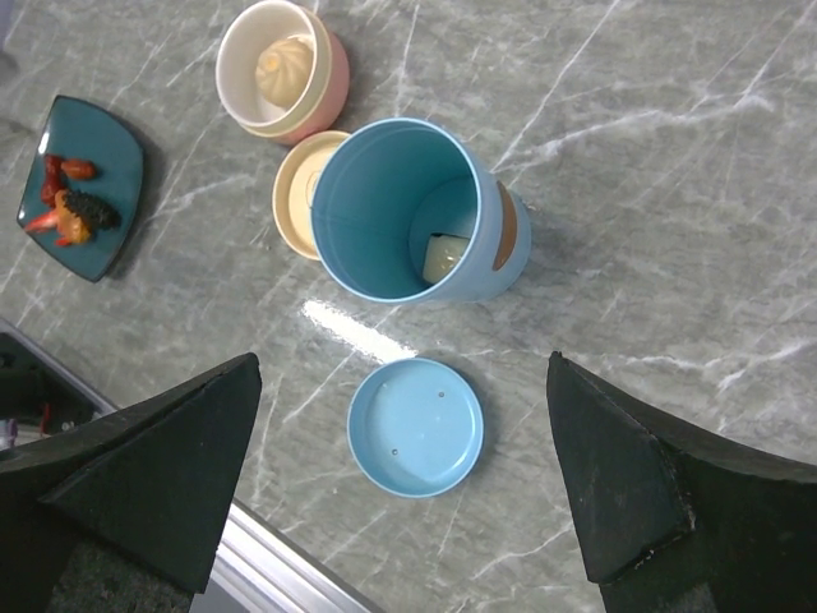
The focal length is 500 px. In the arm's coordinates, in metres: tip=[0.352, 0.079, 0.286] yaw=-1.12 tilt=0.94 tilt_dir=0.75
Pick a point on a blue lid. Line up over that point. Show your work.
Blue lid: pixel (415, 414)
Spot straight below the gripper: (543, 329)
Error right in the image ≈ -0.106 m
Error up in the image ≈ -0.074 m
Image right, in the arm's axes = (cos(yaw), sin(yaw)) = (cos(-1.12), sin(-1.12)) = (0.436, -0.900)
Image up, in the arm's axes = (-sin(yaw), cos(yaw)) = (0.900, 0.436)
Move = error right × image right + error up × image up = -0.106 × (0.436, -0.900) + (-0.074) × (0.900, 0.436) = (-0.113, 0.063) m
Target = tip + move = (0.352, 0.079) + (-0.113, 0.063) = (0.239, 0.142) m
Distance to move = √((-0.113)² + 0.063²) = 0.129 m
Lined up to begin with (within 0.02 m)? 0.129 ≥ 0.02, so no
